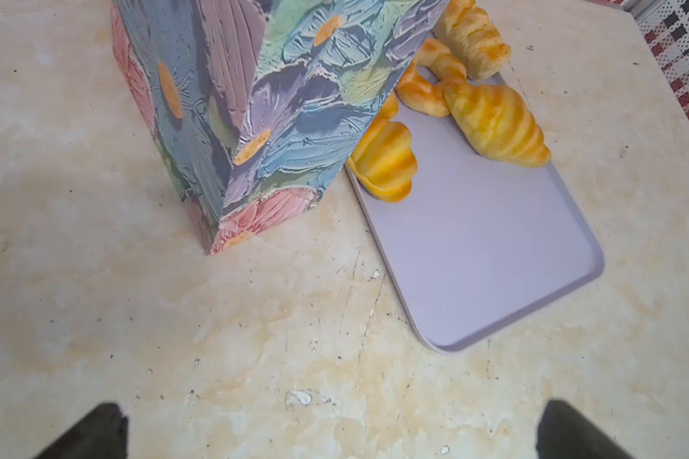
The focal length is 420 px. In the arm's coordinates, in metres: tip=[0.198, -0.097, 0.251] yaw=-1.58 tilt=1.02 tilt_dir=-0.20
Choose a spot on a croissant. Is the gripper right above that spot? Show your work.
Croissant: at (492, 116)
Spot straight below the gripper: (224, 443)
Offset right in the picture ≈ 0.243 m
Offset up in the picture ≈ 0.284 m
Picture right, in the arm's axes = (cos(yaw), sin(yaw)) = (cos(-1.58), sin(-1.58)) = (-0.009, -1.000)
Picture up, in the arm's axes = (-sin(yaw), cos(yaw)) = (1.000, -0.009)
Move = offset right × picture right + offset up × picture up = 0.243 × (-0.009, -1.000) + 0.284 × (1.000, -0.009) = (0.282, -0.246) m
New position = tip + move = (0.198, -0.097) + (0.282, -0.246) = (0.480, -0.343) m
Length of the move = √(0.282² + (-0.246)²) = 0.374 m
Lined up (within 0.02 m)? 0.374 ≥ 0.02, so no
